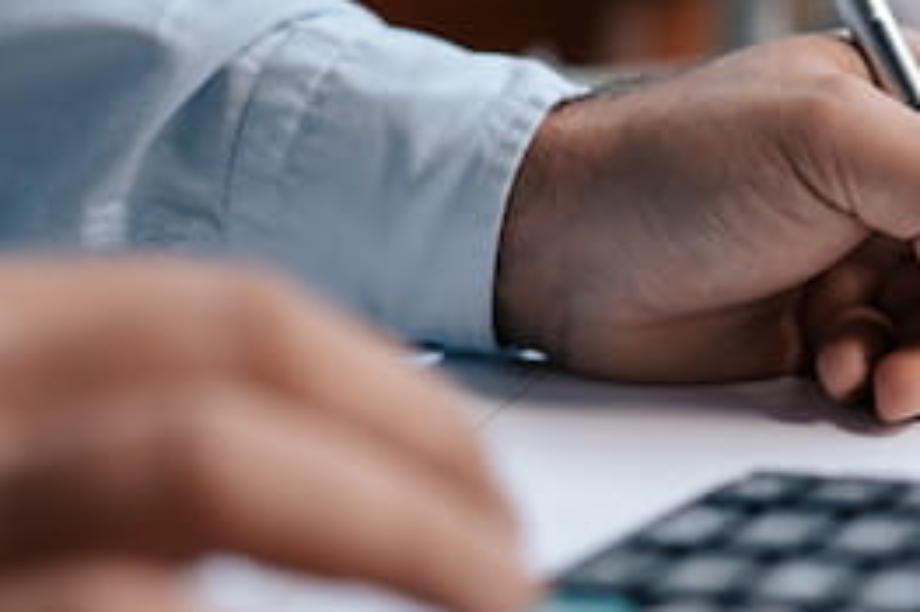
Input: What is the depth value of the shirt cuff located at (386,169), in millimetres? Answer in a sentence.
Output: In this image, the depth of the shirt cuff located at (386,169) is roughly 854 mm.
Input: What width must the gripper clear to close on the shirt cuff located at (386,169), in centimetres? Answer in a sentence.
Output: To fit around the shirt cuff located at (386,169), the fingers should spread 8.1 cm.
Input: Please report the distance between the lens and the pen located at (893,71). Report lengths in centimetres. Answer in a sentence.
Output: The z-distance from the camera to the pen located at (893,71) is 85.5 cm.
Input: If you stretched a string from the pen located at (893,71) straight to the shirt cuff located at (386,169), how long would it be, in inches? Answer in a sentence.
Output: A string stretched from the pen located at (893,71) to the shirt cuff located at (386,169) would measure 4.5 in.
